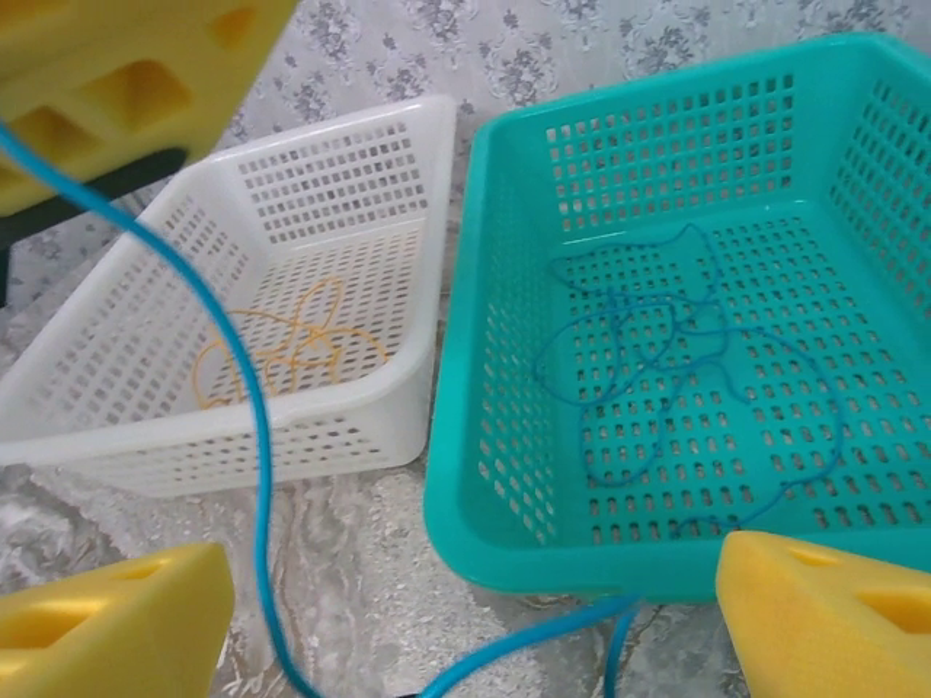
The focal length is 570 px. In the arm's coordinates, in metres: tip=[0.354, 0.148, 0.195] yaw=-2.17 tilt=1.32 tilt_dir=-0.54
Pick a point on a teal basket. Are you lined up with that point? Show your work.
Teal basket: pixel (790, 151)
Where the gripper would land if lowered vertically: below the image
Gap right in the image ≈ 0.204 m
Gap up in the image ≈ 0.337 m
Image right, in the arm's axes = (cos(yaw), sin(yaw)) = (cos(-2.17), sin(-2.17)) = (-0.564, -0.826)
Image up, in the arm's axes = (-sin(yaw), cos(yaw)) = (0.826, -0.564)
Move = gap right · image right + gap up · image up = 0.204 · (-0.564, -0.826) + 0.337 · (0.826, -0.564) = (0.163, -0.359) m
Goal = tip + move = (0.354, 0.148) + (0.163, -0.359) = (0.517, -0.211) m
Length of the move = √(0.163² + (-0.359)²) = 0.394 m
Lined up (within 0.02 m)? 0.394 ≥ 0.02, so no
